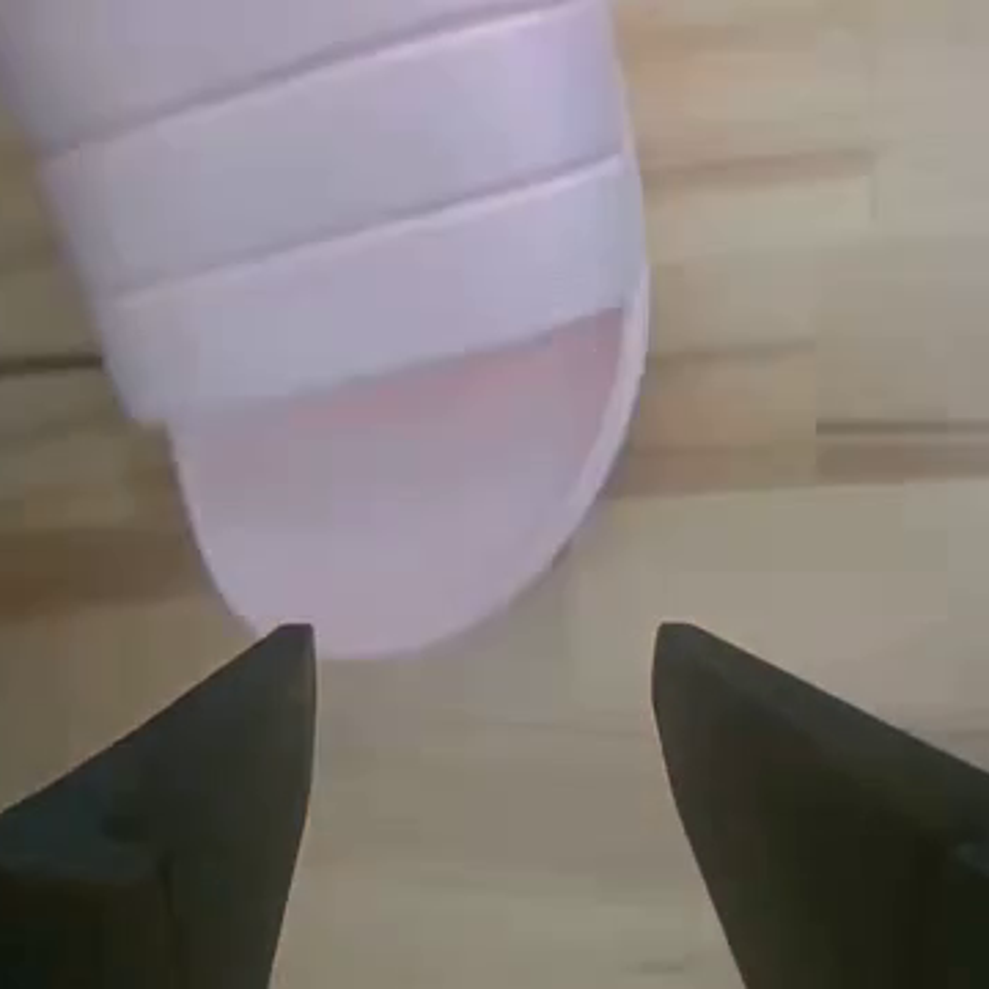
What would the broad pink strap at column 449, row 287 measure tip to tip? Roughly is fine. Answer: 0.10 metres.
camera to the broad pink strap at column 449, row 287 distance pls
Roughly is fine. Answer: 0.14 metres.
Estimate depth: the pink slide. Roughly is fine. Answer: 0.14 metres.
What gripper opening do I need for the broad pink strap at column 449, row 287? Roughly is fine. Answer: 0.02 metres.
